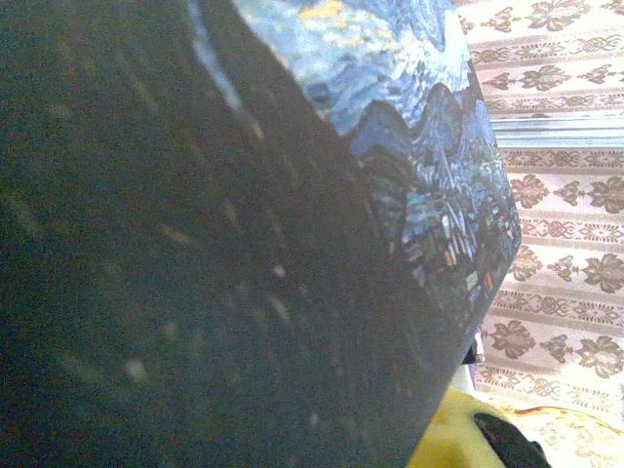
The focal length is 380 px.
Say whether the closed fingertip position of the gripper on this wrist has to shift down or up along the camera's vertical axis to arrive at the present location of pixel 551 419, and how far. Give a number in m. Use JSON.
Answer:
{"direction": "down", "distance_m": 0.273}

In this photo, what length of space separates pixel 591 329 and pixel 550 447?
0.206 m

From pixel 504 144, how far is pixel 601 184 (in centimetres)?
18.2

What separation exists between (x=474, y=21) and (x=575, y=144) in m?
0.349

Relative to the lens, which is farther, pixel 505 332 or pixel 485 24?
pixel 505 332

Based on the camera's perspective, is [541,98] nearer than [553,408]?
No

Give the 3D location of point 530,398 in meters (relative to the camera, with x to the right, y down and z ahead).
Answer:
(0.369, 0.280, 0.644)

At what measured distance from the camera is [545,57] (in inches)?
22.31

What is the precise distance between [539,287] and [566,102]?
329mm

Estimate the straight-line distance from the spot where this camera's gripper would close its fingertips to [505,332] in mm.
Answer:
698

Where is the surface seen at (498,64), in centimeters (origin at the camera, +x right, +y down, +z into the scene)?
(29.3, -27.2, 60.2)

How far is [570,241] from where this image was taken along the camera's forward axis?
67.9 cm

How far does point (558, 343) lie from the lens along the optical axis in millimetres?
648

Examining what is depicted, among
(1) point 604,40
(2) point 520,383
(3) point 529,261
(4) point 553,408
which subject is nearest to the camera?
(1) point 604,40

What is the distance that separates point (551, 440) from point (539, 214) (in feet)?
1.278

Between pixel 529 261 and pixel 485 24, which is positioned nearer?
pixel 485 24

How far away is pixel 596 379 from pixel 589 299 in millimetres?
130

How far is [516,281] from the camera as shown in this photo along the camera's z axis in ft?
2.293

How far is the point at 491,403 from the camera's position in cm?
66.4

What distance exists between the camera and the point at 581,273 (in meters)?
0.660

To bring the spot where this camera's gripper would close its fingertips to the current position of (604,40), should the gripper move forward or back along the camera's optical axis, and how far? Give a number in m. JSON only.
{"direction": "forward", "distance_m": 0.422}

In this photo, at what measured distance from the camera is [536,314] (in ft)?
2.204

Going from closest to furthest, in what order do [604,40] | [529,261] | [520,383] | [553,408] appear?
[604,40] → [553,408] → [520,383] → [529,261]

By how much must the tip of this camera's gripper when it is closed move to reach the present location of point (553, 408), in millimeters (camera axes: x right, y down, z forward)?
(387, 249, 521)

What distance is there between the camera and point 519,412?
2.079ft

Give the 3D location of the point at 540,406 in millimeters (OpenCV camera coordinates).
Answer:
(381, 290, 636)

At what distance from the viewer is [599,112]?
66.7cm
